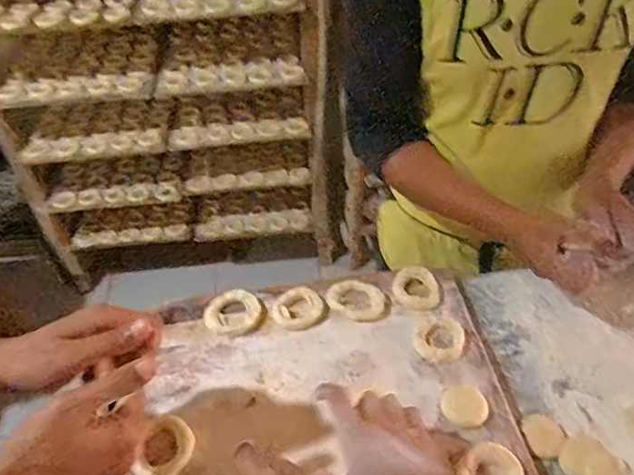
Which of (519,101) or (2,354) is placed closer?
(2,354)

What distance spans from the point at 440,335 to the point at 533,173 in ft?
0.892

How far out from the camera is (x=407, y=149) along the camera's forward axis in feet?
2.605

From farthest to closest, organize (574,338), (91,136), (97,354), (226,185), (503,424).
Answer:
1. (226,185)
2. (91,136)
3. (574,338)
4. (503,424)
5. (97,354)

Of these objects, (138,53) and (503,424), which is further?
(138,53)

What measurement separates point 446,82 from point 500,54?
7.3 centimetres

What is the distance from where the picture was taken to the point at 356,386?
1.944 feet

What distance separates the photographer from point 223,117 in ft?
5.155

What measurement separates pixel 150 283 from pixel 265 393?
1621 mm

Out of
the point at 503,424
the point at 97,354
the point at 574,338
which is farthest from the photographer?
the point at 574,338

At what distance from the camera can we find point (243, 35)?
1545mm

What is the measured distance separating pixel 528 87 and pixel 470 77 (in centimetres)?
7.9

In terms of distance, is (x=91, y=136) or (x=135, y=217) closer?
(x=91, y=136)

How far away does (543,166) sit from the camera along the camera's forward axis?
2.314ft

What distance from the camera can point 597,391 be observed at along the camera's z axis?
1.968 feet

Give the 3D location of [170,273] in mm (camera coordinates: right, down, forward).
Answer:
(-596, 149, 2113)

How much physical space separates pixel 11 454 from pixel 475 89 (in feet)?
2.007

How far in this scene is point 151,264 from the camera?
2.072m

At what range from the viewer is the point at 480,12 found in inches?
23.65

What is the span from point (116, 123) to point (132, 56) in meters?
0.209

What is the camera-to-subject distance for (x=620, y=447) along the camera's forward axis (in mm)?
543

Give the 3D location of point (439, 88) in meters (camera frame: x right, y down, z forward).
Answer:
(0.164, -0.199, 0.683)

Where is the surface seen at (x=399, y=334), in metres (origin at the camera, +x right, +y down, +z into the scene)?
(0.102, 0.120, 0.634)
